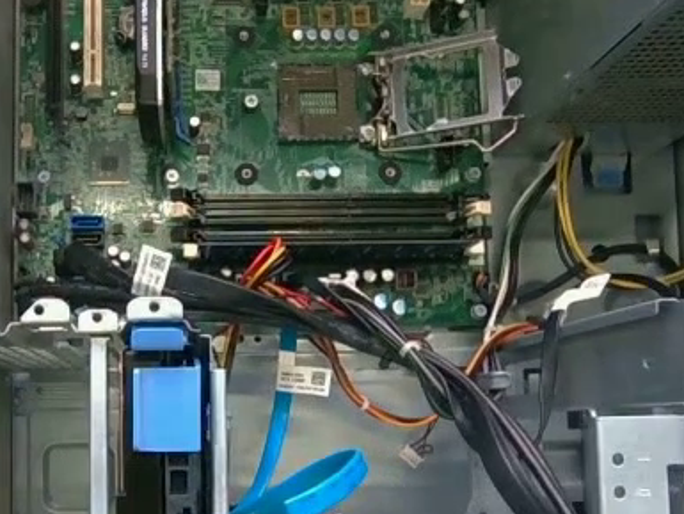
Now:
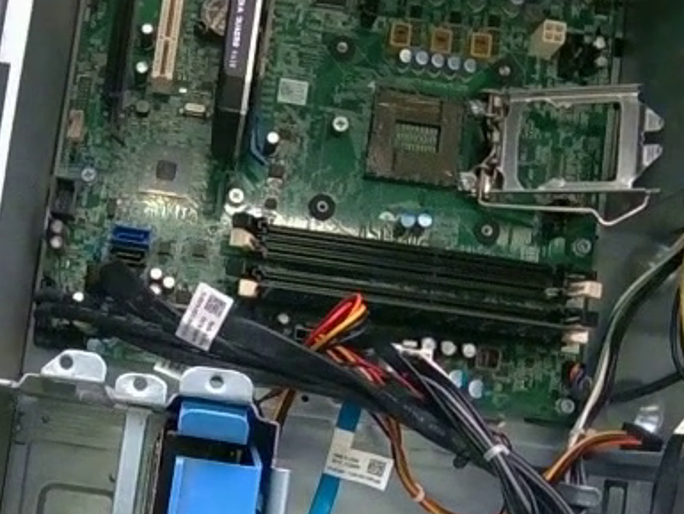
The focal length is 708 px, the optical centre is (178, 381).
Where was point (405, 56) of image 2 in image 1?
[298, 35]
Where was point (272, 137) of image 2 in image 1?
[194, 121]
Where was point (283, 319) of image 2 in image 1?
[225, 272]
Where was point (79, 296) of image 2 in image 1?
[51, 279]
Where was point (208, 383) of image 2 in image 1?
[148, 308]
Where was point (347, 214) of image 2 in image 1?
[269, 176]
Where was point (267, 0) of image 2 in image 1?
[166, 8]
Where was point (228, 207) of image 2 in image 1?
[166, 186]
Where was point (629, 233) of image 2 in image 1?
[514, 157]
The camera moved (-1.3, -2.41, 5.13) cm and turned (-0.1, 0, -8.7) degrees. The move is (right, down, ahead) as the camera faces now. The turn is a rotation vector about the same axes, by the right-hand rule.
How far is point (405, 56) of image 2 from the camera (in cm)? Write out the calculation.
In image 1: (298, 35)
Lens distortion: small
Corrected for the turn = (298, 35) rotated by (0.1, 0, 8.7) degrees = (349, 56)
Disparity in x = 349 - 405 = -56 px
Pixels from centre = 349 - 178 = 171 px
Depth = (focal length · move right - pixels from centre · move ahead) / disparity = (708 · (-1.3) - 171 · 5.13) / (-56) = (-920.4 - 877.23) / (-56) = -1797.63 / (-56) = 32.1 cm
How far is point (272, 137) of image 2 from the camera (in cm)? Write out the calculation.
In image 1: (194, 121)
Lens distortion: small
Corrected for the turn = (194, 121) rotated by (0.1, 0, 8.7) degrees = (233, 125)
Disparity in x = 233 - 272 = -39 px
Pixels from centre = 233 - 178 = 55 px
Depth = (focal length · move right - pixels from centre · move ahead) / disparity = (708 · (-1.3) - 55 · 5.13) / (-39) = (-920.4 - 282.15) / (-39) = -1202.55 / (-39) = 30.8 cm
